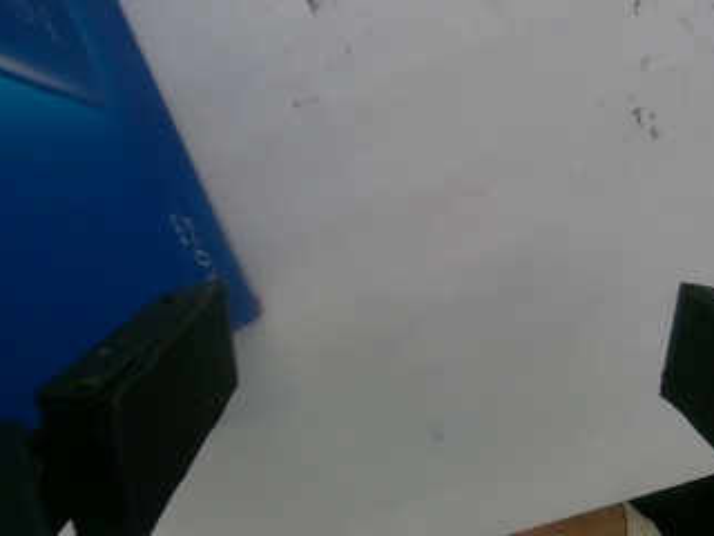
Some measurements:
How much distance separates the camera from the point at column 527, row 420? Round it. Answer: 0.22 m
Depth check: which is nearer the camera, the point at column 396, row 228 or the point at column 83, row 219? Answer: the point at column 83, row 219
Need depth of the point at column 467, row 257 from the camera. Round it. Answer: 0.21 m
What distance separates the point at column 563, row 139 from the camera? Round it. Answer: 0.20 m
The point at column 583, row 231 closer than 0.3 m to the lens? Write 1 for yes and 0 for no. Answer: 1
Could you tell me how far apart the point at column 583, row 231 and the point at column 83, row 219 really are? Round it. Answer: 0.19 m
Estimate how far the point at column 558, row 164 lies from the point at column 527, row 420 in the physical scene. Round it. Answer: 0.12 m
please estimate depth for the point at column 558, row 164
Round it. Answer: 0.20 m
